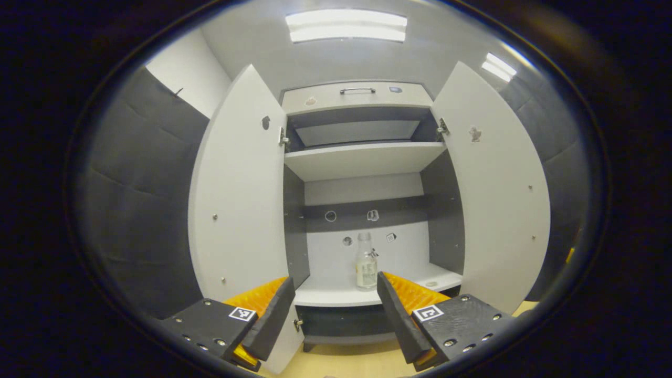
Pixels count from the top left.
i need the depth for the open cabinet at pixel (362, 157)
52.3cm
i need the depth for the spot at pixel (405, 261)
63.1cm
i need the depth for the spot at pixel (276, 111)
41.7cm
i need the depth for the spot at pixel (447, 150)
43.6cm
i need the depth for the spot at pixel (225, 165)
22.4cm
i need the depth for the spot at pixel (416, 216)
67.1cm
